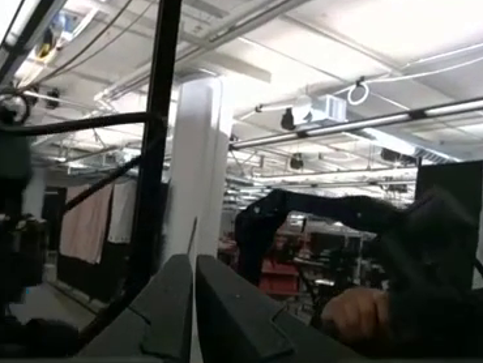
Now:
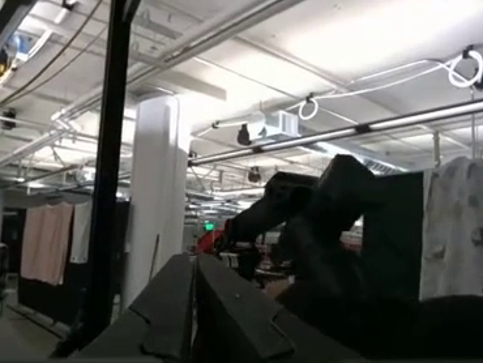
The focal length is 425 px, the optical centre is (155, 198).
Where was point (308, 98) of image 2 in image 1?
[359, 82]
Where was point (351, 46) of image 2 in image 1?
[410, 26]
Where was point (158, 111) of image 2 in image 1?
[200, 93]
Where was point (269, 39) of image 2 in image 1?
[320, 19]
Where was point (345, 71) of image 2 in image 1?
[400, 53]
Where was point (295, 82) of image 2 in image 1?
[345, 65]
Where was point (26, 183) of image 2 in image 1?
[67, 163]
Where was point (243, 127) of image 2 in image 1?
[287, 111]
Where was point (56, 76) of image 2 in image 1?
[96, 55]
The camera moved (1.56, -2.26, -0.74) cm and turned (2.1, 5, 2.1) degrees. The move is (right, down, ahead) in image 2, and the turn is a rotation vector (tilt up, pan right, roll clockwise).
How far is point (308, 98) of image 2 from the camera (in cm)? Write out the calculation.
Same point in image 1: (359, 82)
Lens distortion: small
Without the rotation = (359, 82) rotated by (-2.1, -5, -2.1) degrees = (310, 96)
Disparity in x = 310 - 308 = 2 px, too small to triangulate
Depth by eye ~ 460.4 cm
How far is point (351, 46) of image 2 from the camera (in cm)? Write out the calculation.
Same point in image 1: (410, 26)
Lens distortion: small
Without the rotation = (410, 26) rotated by (-2.1, -5, -2.1) degrees = (353, 43)
Disparity in y = 43 - 46 = -3 px, too small to triangulate
Depth by eye ~ 366.6 cm
